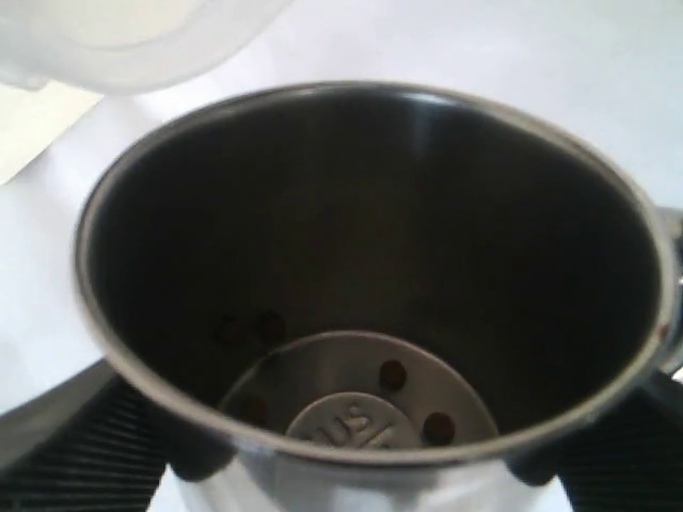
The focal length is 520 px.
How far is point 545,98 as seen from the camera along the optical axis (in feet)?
1.164

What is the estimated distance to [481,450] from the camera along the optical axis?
0.064 m

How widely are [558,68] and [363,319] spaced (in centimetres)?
28.2

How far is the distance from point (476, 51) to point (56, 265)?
13.95 inches

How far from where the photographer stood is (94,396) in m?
0.078

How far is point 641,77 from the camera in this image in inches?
13.58

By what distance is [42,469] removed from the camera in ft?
0.218

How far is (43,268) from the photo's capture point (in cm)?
41.9

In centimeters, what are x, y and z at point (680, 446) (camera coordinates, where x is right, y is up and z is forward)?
(4.5, -2.8, 7.0)

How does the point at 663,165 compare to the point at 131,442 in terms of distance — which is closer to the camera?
the point at 131,442

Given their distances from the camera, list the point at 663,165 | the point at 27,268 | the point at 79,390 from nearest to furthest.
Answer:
the point at 79,390 → the point at 663,165 → the point at 27,268

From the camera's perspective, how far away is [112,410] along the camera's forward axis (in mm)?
81

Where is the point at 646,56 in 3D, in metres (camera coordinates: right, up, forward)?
(0.198, 0.116, 0.344)

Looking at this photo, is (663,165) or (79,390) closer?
(79,390)

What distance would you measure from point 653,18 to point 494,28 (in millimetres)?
99

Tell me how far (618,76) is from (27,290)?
46.1 cm

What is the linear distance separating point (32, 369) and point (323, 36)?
34.3 cm

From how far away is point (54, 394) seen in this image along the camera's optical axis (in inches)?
3.11

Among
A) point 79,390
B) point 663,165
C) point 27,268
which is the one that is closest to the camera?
point 79,390

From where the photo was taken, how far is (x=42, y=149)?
1.395 ft

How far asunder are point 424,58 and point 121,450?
33.8 cm

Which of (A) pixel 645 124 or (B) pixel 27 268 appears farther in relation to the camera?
(B) pixel 27 268

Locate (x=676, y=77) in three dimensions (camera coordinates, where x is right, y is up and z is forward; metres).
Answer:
(0.216, 0.102, 0.342)
